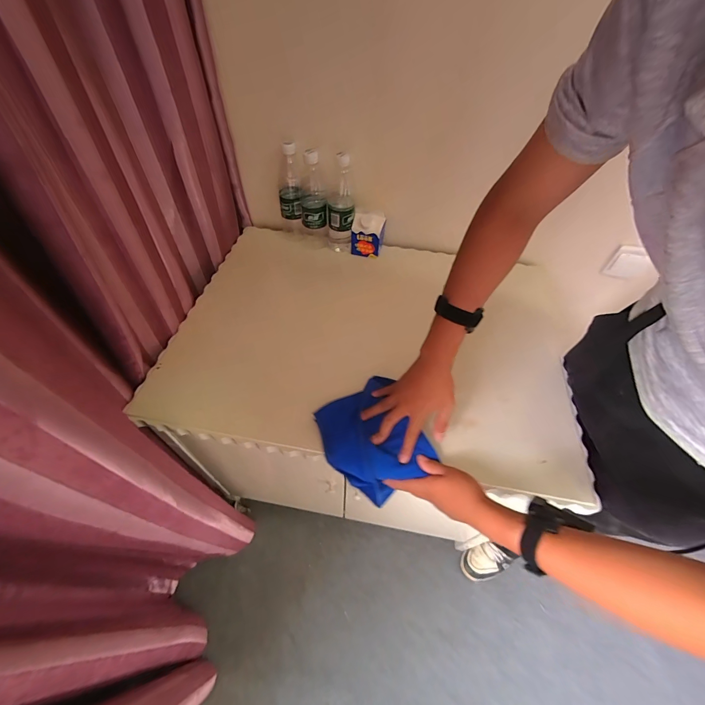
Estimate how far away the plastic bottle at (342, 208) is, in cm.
79.7
